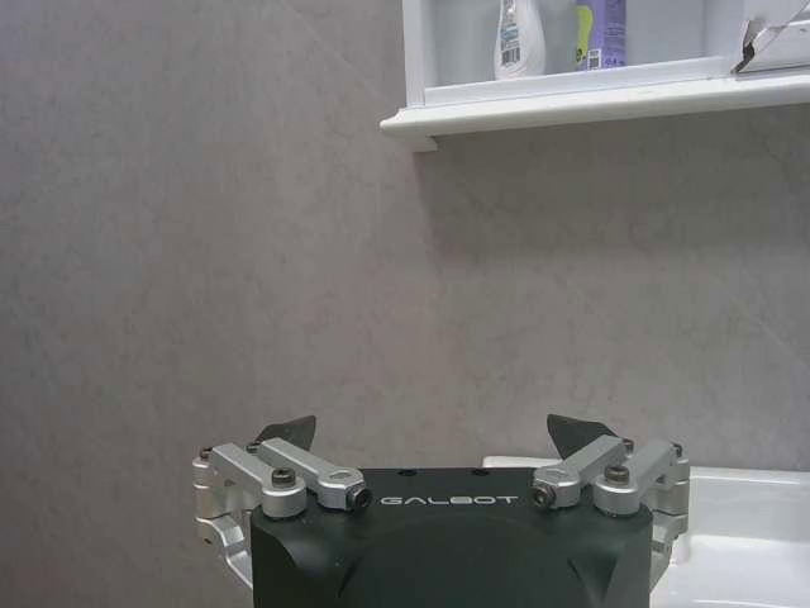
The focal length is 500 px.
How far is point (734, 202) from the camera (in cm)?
50.5
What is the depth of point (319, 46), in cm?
58.0
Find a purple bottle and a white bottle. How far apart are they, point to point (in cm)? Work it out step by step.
Purple bottle: pixel (611, 28), depth ≈ 45.2 cm
White bottle: pixel (522, 38), depth ≈ 44.5 cm
Offset in the image plane ≈ 8.5 cm
Depth offset = 45.2 - 44.5 = 0.7 cm
Total distance = sqrt(offset in the image plane^2 + depth offset^2) = sqrt(8.5^2 + 0.7^2) = 8.5 cm
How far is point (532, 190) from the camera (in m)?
0.550
